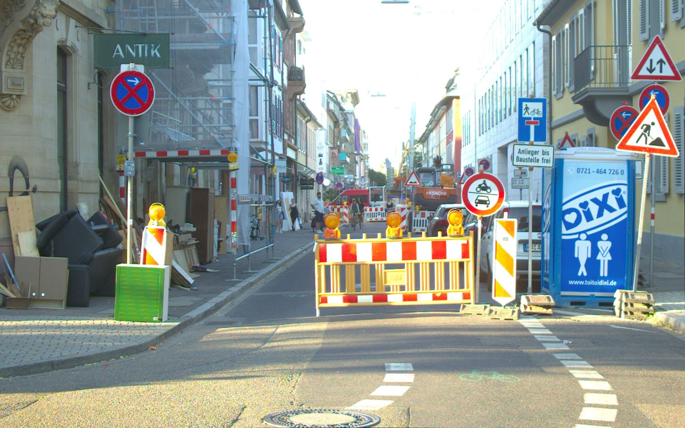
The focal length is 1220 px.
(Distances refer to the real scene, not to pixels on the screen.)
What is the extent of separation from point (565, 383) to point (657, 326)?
217 inches

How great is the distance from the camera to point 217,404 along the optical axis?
9.12 meters

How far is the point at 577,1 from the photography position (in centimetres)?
3860

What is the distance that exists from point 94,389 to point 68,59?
9575 millimetres

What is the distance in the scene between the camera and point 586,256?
17365mm

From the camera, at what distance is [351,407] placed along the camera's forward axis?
29.4 feet

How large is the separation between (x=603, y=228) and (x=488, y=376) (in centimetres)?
713

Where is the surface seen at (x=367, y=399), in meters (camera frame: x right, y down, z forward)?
(0.21, 1.46, 9.42)

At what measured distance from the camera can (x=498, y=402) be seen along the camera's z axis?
9.33m

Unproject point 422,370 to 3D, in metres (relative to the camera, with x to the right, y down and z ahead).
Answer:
(0.74, 1.44, 11.00)

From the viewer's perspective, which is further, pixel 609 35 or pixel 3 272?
pixel 609 35

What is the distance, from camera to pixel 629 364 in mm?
11772

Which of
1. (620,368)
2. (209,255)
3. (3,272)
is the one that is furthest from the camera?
(209,255)

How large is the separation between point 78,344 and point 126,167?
1098 centimetres

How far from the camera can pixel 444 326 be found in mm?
14806

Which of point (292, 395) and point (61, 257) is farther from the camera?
point (61, 257)

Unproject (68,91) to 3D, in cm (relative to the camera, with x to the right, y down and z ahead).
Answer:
(-420, -181, 1889)

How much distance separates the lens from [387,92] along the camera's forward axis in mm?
68098

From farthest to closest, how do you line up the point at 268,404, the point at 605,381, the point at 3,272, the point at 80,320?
the point at 3,272 > the point at 80,320 > the point at 605,381 > the point at 268,404

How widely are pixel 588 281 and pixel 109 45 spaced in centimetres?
906

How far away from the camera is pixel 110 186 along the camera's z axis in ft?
70.5

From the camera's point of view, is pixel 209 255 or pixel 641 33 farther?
pixel 641 33

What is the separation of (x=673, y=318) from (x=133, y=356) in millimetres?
7187
